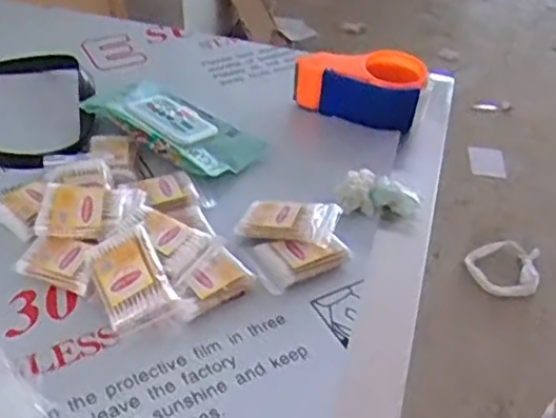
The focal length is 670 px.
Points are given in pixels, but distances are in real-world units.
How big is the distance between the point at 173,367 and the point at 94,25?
609mm

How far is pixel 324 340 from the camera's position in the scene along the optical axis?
0.56 meters

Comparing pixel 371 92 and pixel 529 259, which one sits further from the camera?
pixel 529 259

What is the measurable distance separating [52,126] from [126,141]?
0.11 m

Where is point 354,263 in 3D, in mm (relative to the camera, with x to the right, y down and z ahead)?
(71, 51, 622)

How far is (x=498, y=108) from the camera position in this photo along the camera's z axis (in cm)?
178.8

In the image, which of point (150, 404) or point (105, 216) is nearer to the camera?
point (150, 404)

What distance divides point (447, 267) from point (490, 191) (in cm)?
27.2

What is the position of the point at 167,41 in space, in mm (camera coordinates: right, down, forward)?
(-155, -236, 939)

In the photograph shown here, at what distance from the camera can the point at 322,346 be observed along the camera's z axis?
0.56 m

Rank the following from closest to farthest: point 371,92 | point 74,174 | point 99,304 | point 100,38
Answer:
point 99,304 < point 74,174 < point 371,92 < point 100,38

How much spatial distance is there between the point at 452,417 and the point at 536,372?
0.579 feet

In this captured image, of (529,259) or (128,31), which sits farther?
(529,259)

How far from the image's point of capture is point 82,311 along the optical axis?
569 millimetres

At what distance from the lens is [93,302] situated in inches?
22.44

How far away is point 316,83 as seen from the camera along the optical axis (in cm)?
79.2

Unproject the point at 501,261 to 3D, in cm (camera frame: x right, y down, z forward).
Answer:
(43.1, 10.1, 128.5)

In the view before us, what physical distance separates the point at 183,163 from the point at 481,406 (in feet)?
2.15

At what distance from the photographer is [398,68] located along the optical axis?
80.7 centimetres

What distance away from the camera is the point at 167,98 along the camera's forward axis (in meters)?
0.78

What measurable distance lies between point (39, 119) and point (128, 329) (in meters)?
0.34

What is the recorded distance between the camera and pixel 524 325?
1.19 m

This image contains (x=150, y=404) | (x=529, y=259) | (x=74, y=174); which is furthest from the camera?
(x=529, y=259)
